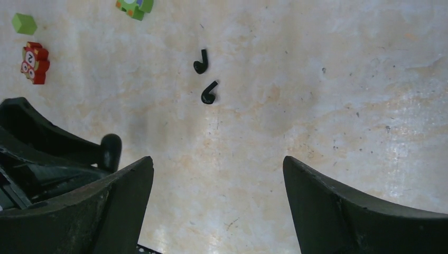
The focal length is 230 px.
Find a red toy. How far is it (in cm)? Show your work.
Pixel: (35, 54)
Endpoints: (33, 83), (37, 43)
Apparent size = sqrt((37 - 33)^2 + (83 - 43)^2) = 40 px
Real size: about 7.7 cm
Distance = focal length * real size / apparent size = 230 * 7.7 / 40 = 44.3 cm
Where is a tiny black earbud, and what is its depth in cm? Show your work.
Pixel: (207, 97)
Endpoints: (207, 104), (210, 84)
Apparent size = sqrt((210 - 207)^2 + (104 - 84)^2) = 20 px
Real size: about 2.4 cm
Distance = focal length * real size / apparent size = 230 * 2.4 / 20 = 27.6 cm
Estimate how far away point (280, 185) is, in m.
0.280
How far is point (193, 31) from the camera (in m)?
0.294
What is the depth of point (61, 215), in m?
0.063
